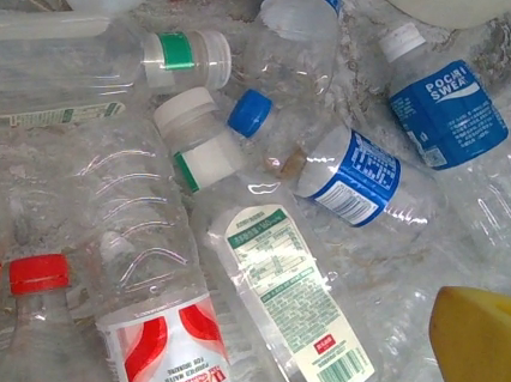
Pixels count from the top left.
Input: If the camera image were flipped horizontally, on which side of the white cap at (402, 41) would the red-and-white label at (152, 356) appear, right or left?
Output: right
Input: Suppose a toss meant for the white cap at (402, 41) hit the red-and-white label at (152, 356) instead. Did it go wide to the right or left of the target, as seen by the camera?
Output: left
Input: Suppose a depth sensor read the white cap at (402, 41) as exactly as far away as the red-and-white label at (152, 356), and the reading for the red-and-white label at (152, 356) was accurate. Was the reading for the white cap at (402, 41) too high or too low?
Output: too low
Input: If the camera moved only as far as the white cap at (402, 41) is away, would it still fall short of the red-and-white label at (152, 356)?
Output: no
